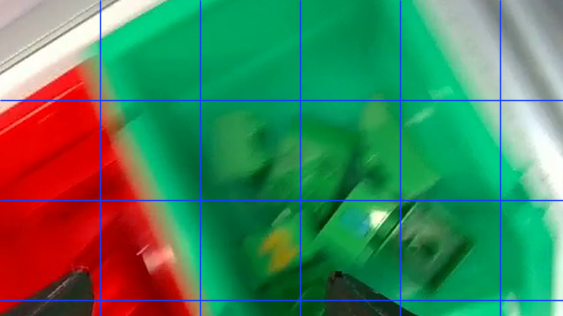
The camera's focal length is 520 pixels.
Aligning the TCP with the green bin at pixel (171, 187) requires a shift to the left.
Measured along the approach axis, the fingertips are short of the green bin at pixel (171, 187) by 5.9 cm.
